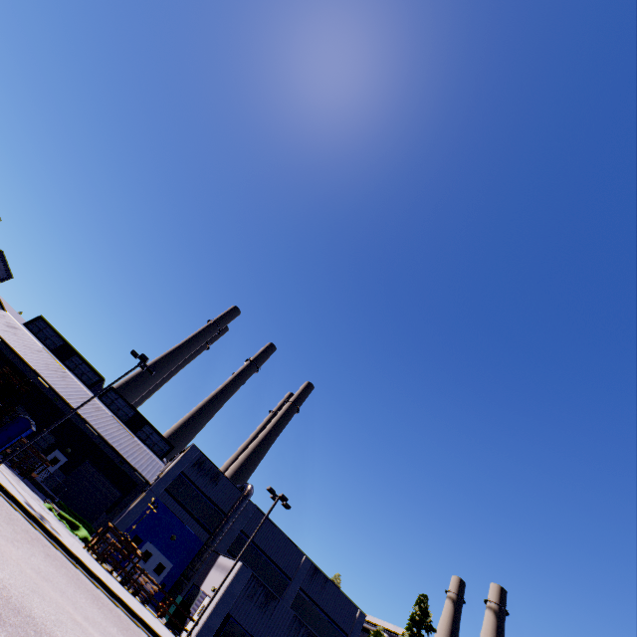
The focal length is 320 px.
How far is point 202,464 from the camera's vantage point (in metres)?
31.3

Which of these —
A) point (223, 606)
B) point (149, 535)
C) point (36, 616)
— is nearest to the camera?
point (36, 616)

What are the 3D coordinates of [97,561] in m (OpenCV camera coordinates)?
(-13.41, 14.73, 19.28)

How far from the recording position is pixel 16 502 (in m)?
15.4

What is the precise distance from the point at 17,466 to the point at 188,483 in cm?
1387

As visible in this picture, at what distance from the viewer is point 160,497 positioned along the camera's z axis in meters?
28.5

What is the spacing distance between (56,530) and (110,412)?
22.1 metres

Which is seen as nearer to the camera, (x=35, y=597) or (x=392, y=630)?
(x=35, y=597)

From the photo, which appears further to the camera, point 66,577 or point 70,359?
point 70,359

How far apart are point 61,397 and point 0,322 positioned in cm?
1036

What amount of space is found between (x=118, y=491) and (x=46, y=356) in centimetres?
1596

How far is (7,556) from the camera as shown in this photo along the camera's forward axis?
917 cm

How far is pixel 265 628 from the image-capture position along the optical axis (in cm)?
2173

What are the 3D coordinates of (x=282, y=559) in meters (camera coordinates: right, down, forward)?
(-3.55, 23.59, 31.12)

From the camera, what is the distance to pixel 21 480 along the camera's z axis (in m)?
24.3

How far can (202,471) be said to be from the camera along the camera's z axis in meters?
31.0

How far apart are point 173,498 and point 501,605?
52874 mm

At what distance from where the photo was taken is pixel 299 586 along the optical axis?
3066 cm

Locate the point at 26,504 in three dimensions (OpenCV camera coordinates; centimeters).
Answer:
(-1496, 951, 1631)

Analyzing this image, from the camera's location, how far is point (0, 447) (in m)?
26.0

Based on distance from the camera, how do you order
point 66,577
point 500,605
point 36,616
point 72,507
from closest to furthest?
point 36,616, point 66,577, point 72,507, point 500,605

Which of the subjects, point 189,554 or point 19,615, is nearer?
point 19,615

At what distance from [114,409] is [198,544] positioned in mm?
19442
